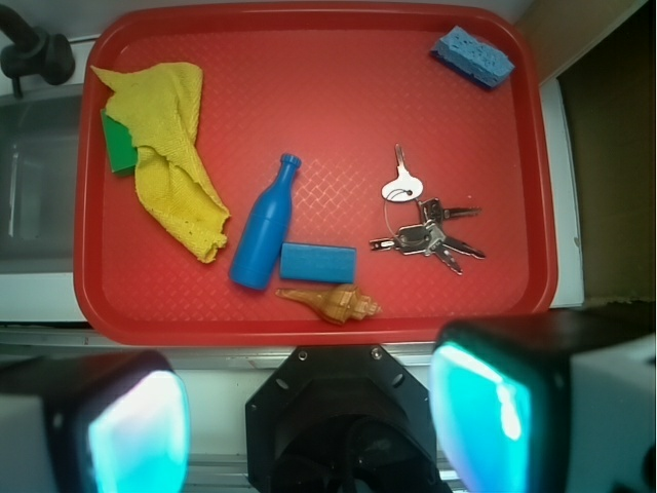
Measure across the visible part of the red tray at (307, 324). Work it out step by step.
True span ≈ 40.6 cm
Opposite edges: (78, 178), (547, 168)
Span in pixels = sqrt((547 - 78)^2 + (178 - 168)^2) = 469 px
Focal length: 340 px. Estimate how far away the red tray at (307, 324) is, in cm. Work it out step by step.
Depth = focal length * true span / span in pixels = 340 * 40.6 / 469 = 29.4 cm
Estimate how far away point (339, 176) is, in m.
0.29
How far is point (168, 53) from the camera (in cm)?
29.8
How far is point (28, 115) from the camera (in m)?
0.29
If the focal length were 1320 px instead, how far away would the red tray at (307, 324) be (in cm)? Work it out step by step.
Depth = focal length * true span / span in pixels = 1320 * 40.6 / 469 = 114.3 cm
